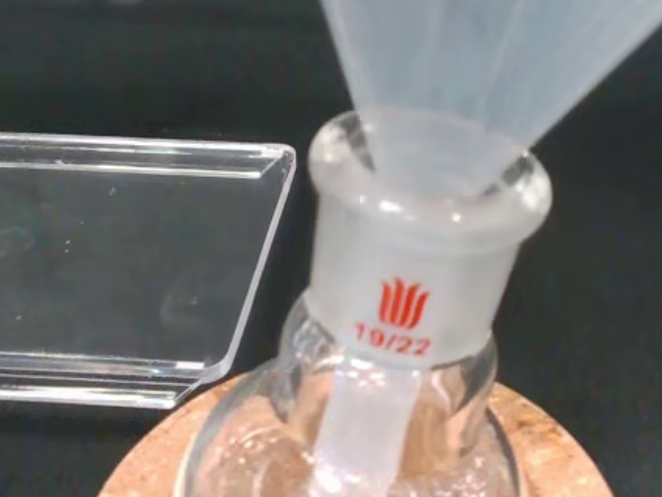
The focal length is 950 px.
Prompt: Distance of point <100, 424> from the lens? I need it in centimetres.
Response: 19.9 centimetres

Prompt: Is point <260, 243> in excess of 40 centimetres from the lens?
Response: No

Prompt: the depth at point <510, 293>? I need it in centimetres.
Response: 22.9 centimetres

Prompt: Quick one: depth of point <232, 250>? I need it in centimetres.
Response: 24.6 centimetres

